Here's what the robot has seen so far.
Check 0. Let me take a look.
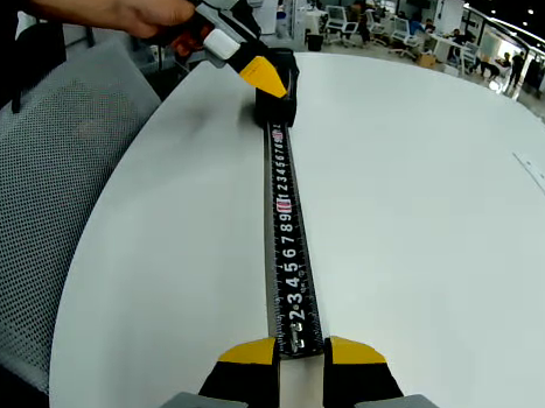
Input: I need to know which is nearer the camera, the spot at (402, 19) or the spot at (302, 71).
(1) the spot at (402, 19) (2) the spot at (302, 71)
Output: (2)
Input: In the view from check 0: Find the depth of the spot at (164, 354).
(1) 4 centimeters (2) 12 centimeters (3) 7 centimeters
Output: (2)
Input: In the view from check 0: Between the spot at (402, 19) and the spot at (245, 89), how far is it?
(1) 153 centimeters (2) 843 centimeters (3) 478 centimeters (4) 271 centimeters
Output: (3)
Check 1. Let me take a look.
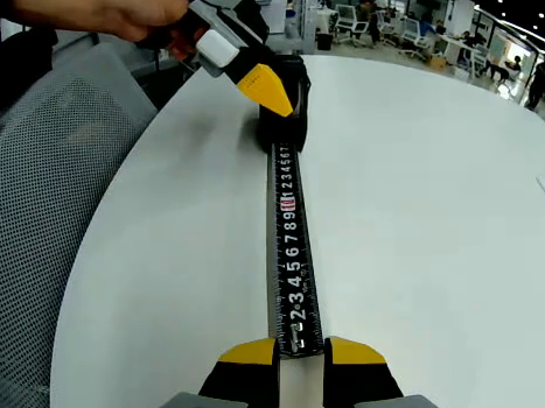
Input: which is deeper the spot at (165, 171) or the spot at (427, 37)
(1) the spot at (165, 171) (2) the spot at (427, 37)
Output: (2)
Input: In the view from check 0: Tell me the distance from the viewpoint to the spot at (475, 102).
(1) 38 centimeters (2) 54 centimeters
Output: (1)
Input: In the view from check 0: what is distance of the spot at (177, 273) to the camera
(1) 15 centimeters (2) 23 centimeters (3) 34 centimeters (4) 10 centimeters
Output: (1)
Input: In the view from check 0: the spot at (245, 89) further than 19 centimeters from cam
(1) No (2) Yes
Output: (2)
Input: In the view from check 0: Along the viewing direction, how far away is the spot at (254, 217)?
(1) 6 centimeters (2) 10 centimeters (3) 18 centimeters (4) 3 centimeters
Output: (3)
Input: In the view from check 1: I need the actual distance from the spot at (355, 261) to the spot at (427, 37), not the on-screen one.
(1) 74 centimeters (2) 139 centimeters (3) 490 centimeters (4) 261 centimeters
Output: (3)
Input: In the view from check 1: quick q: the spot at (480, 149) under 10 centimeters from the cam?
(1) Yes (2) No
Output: (2)
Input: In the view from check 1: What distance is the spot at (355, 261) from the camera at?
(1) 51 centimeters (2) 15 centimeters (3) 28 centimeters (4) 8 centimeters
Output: (2)
